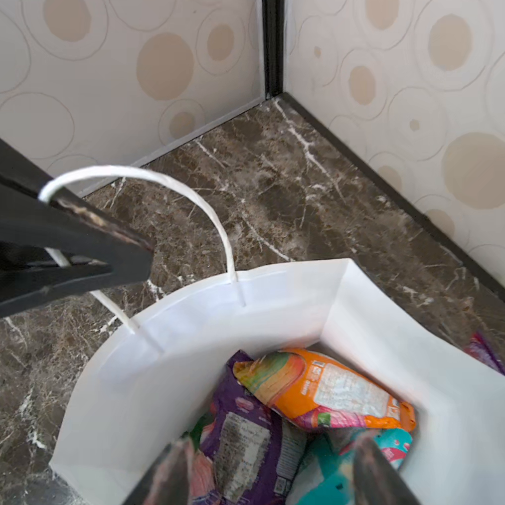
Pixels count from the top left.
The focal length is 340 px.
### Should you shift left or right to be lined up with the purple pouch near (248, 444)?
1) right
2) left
2

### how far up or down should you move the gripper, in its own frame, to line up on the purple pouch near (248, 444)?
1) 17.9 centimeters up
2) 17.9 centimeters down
2

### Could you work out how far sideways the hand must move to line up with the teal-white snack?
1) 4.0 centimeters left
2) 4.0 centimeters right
2

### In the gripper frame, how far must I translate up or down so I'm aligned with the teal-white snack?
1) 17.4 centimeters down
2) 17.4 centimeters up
1

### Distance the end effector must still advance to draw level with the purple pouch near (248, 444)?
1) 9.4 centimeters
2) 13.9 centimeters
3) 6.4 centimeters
2

